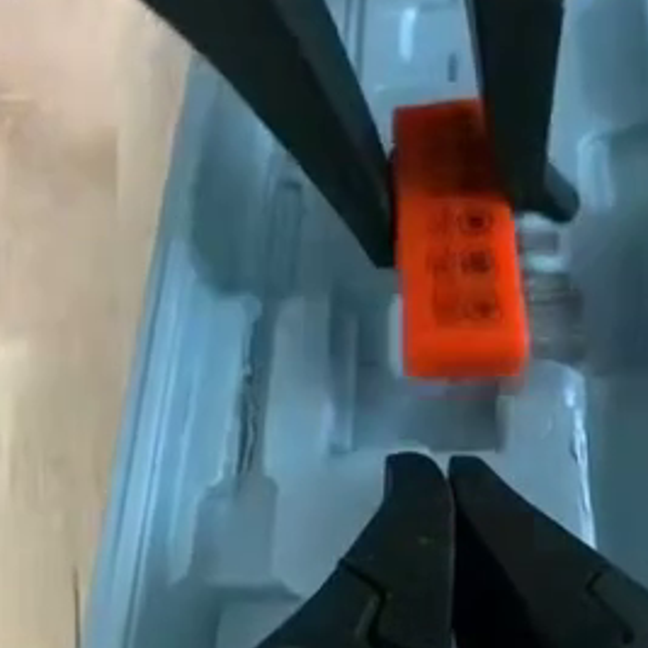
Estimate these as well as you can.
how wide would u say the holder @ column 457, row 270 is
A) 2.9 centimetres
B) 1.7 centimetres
B
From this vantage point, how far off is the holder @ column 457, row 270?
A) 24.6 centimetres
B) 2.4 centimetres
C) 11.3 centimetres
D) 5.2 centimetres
C
